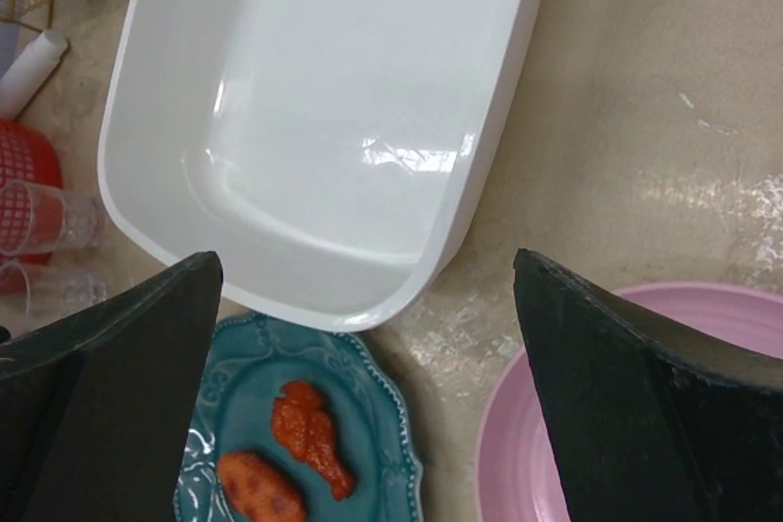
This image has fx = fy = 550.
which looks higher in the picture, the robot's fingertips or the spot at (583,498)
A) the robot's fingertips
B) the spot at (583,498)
A) the robot's fingertips
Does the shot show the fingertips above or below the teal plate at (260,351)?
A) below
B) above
B) above
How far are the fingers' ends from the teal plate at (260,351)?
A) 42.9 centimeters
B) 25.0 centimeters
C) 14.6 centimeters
B) 25.0 centimeters
